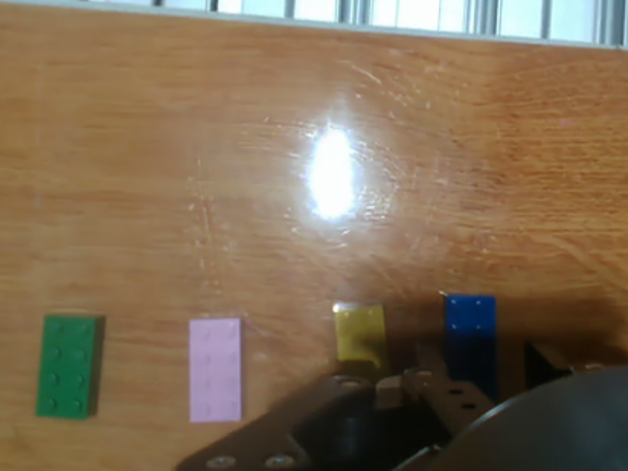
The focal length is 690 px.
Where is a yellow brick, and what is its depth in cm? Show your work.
Position in the image: (357, 333)
Edge pixels: (359, 305), (359, 360)
Apparent size = 360 − 305 = 55 px
Real size ≈ 1.8 cm
Depth = focal length × real size / apparent size = 690 × 1.8 / 55 = 22.6 cm
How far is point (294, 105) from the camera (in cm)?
23.7
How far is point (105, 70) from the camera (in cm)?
23.6
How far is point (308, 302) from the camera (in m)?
0.232
